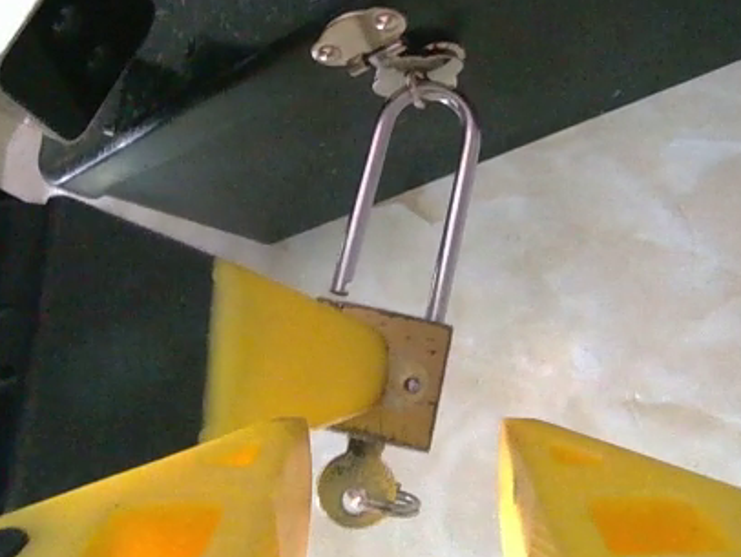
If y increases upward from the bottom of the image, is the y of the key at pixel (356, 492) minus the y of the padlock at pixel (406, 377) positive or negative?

negative

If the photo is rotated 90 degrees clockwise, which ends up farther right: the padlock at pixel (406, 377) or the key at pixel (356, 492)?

the padlock

